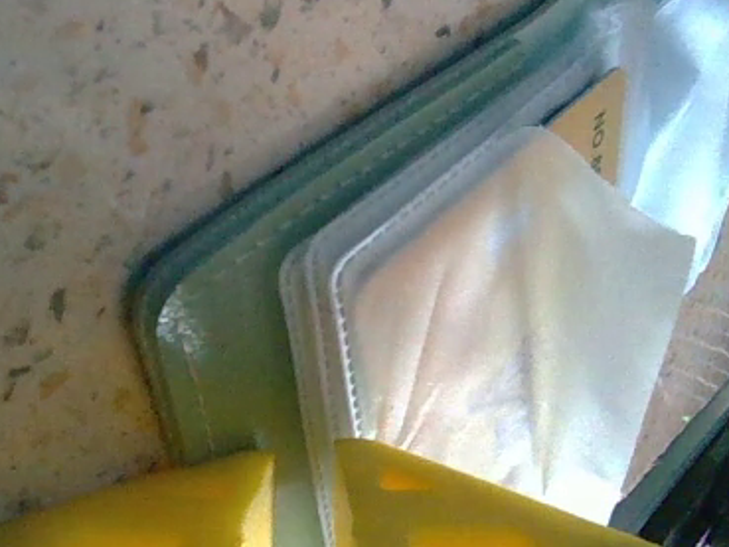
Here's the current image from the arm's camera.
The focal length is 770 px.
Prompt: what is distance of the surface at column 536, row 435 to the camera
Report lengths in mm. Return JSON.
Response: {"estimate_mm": 137}

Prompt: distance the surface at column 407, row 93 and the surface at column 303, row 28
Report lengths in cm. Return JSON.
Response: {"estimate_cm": 2.0}

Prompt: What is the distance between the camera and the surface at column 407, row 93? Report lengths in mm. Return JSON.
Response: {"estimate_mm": 88}

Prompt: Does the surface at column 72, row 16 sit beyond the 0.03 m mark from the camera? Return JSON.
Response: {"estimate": true}

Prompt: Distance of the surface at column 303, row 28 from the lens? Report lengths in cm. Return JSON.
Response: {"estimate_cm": 7.1}

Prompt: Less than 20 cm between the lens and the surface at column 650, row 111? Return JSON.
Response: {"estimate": true}

